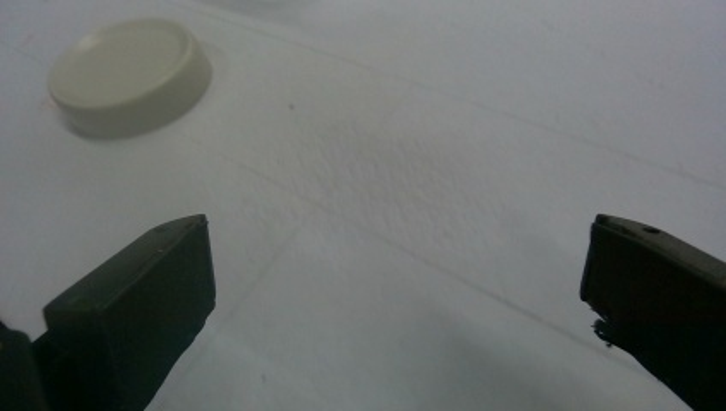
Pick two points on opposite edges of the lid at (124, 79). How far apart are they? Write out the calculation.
Real size ≈ 7.8 cm
Edges: (64, 110), (198, 43)
Size in the image = sqrt((198 - 64)^2 + (110 - 43)^2) = 150 px
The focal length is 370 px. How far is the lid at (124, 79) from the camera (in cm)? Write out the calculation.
Depth = focal length * real size / size in the image = 370 * 7.8 / 150 = 19.2 cm
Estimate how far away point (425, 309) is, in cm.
14.1
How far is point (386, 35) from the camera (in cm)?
23.7
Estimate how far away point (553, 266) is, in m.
0.15
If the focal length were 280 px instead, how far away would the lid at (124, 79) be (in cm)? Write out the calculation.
Depth = focal length * real size / size in the image = 280 * 7.8 / 150 = 14.6 cm
